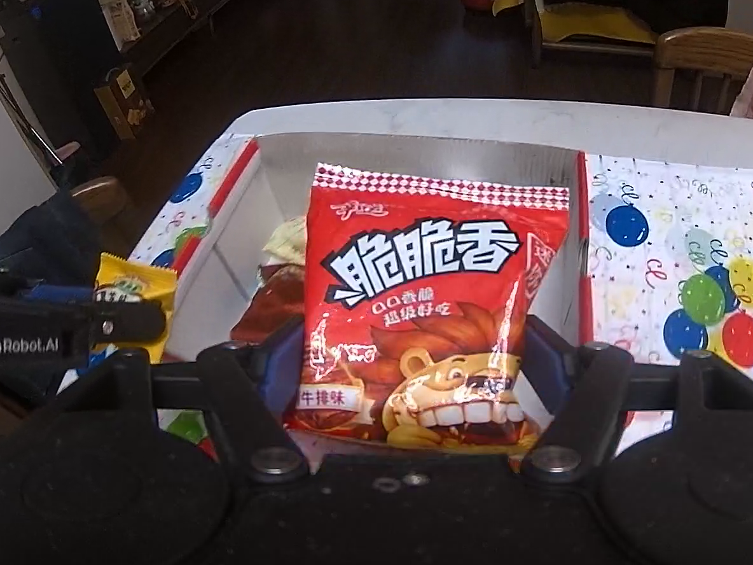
Stitching this image onto the right end of a panorama, would the yellow pack sit nearer the stitch line than the far edge?
a) yes
b) no
a)
If you read the photo like a line of English text, does the yellow pack come after or before the middle?
a) before
b) after
a)
